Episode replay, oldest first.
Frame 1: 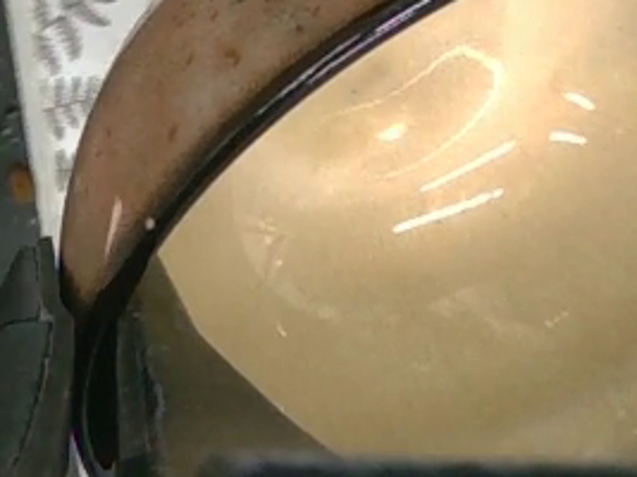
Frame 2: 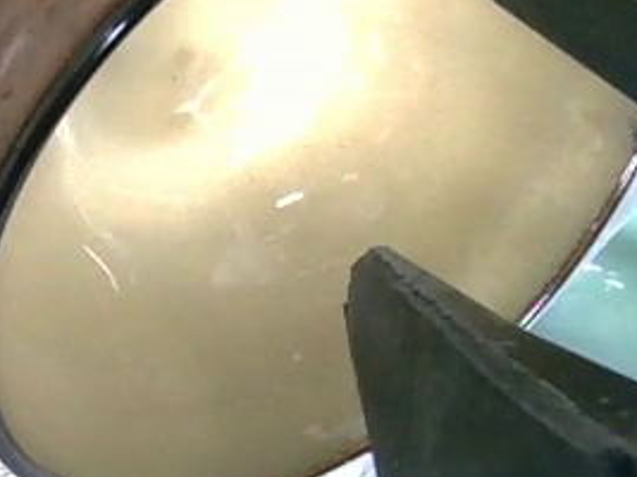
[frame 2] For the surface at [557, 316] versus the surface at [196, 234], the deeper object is the surface at [557, 316].
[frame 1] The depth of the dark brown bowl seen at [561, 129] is 18.7 cm.
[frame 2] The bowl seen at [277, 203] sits 21.0 cm from the camera.
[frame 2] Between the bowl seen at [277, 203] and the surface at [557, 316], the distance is 28.7 cm.
